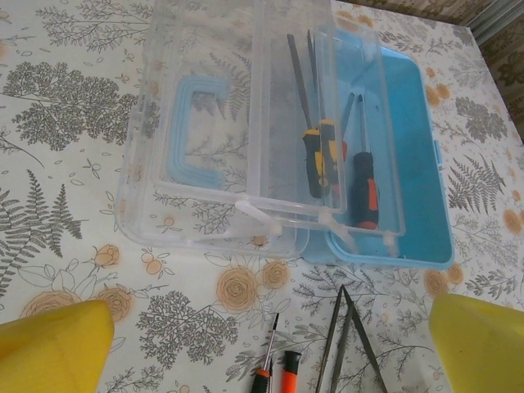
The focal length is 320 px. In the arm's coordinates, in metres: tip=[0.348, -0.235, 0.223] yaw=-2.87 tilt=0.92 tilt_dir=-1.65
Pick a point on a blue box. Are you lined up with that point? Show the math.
Blue box: at (417, 188)
Spot straight below the gripper: (171, 323)
Gap right in the picture: about 0.263 m
Gap up in the picture: about 0.145 m
Picture right, in the arm's axes = (cos(yaw), sin(yaw)) = (cos(-2.87), sin(-2.87)) = (-0.963, -0.268)
Picture up, in the arm's axes = (-sin(yaw), cos(yaw)) = (0.268, -0.963)
Move = gap right * picture right + gap up * picture up = 0.263 * (-0.963, -0.268) + 0.145 * (0.268, -0.963) = (-0.214, -0.210) m
Goal = tip + move = (0.348, -0.235) + (-0.214, -0.210) = (0.134, -0.445) m
Distance to move = sqrt((-0.214)^2 + (-0.210)^2) = 0.300 m
Lined up (within 0.02 m)? 0.300 >= 0.02, so no
